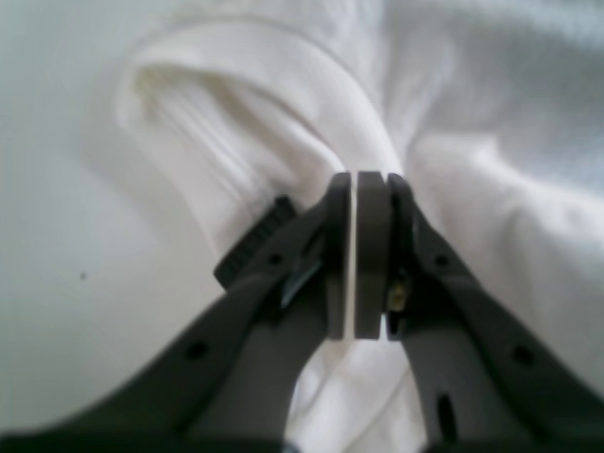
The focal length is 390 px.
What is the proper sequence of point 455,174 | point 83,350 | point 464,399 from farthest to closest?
1. point 83,350
2. point 455,174
3. point 464,399

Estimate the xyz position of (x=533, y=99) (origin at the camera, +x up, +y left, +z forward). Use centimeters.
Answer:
(5.2, -9.4, 14.5)

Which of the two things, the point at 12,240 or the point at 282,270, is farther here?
the point at 12,240

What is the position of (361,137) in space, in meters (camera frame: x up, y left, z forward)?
(0.033, -0.023, 0.143)

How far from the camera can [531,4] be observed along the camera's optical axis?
150 mm

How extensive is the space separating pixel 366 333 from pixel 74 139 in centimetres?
18.8

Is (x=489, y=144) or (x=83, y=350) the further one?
(x=83, y=350)

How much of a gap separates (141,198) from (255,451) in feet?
0.574

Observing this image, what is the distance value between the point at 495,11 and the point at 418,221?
11.9cm

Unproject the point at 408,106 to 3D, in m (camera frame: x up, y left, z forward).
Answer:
(0.048, -0.043, 0.150)

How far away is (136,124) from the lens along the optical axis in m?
0.173

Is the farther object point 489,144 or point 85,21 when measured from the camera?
point 85,21

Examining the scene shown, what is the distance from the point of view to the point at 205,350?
67mm

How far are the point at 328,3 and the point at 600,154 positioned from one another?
12.8 cm

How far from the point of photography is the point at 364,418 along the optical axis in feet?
0.507

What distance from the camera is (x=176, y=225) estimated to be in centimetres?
19.1

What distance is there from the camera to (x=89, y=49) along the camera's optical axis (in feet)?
0.717

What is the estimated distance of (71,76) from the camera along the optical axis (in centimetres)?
22.0

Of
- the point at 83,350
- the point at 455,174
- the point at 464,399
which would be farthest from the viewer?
the point at 83,350

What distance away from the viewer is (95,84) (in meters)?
0.214

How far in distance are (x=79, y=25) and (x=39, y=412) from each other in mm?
196

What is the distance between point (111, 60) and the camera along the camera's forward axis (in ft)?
0.699

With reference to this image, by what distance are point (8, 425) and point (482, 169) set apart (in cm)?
25.1
